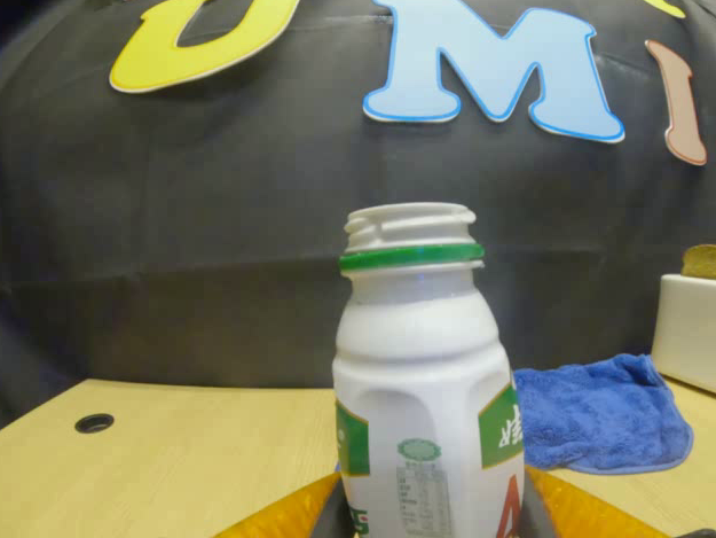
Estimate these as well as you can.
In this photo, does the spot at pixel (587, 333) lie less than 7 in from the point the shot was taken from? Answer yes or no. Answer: no
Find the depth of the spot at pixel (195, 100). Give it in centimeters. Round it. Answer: around 45 cm
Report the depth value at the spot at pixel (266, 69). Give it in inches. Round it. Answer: around 18 in
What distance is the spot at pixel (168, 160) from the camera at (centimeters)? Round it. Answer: around 45 cm
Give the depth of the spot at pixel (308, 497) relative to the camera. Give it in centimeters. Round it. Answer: around 10 cm
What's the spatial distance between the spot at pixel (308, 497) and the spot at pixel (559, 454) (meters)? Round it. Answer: around 0.23 m
